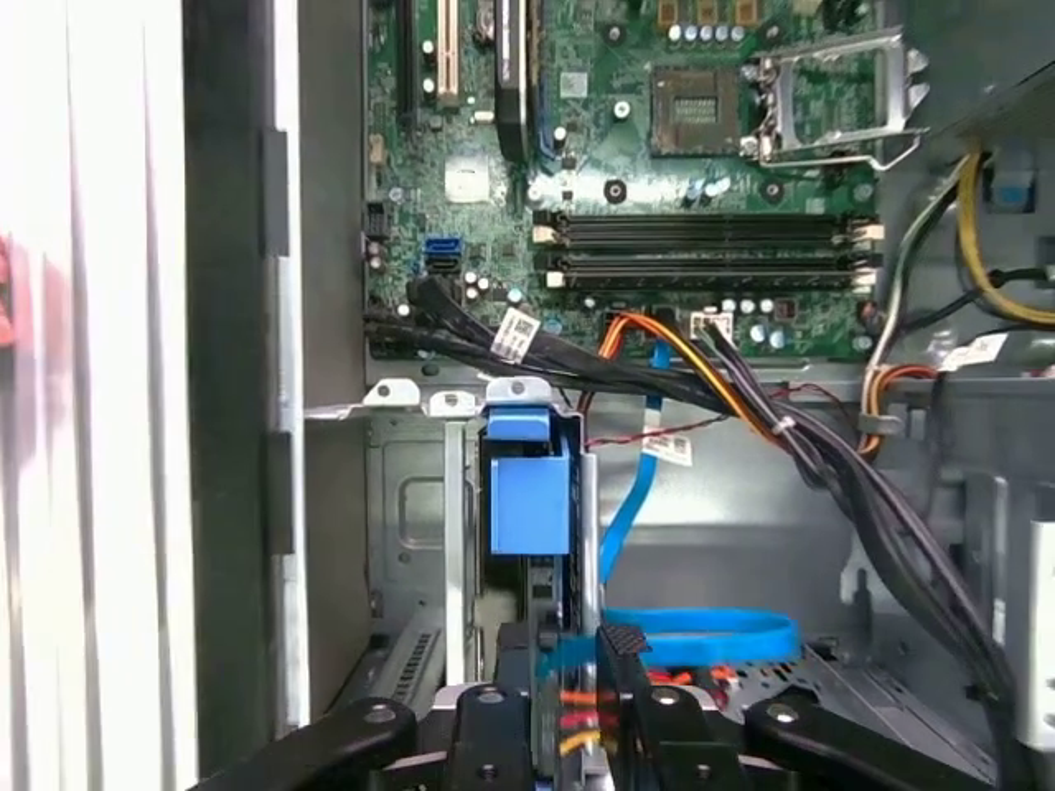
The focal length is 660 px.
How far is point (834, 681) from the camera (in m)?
0.296
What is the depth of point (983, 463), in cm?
23.6
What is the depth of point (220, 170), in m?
0.160
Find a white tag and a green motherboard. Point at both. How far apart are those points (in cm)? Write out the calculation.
White tag: pixel (515, 336), depth: about 24.6 cm
Green motherboard: pixel (628, 201), depth: about 31.4 cm
Gap in the image plane: about 9.0 cm
Depth gap = 31.4 - 24.6 = 6.8 cm
Straight-line distance = sqrt(gap in the image plane^2 + depth gap^2) = sqrt(9.0^2 + 6.8^2) = 11.3 cm
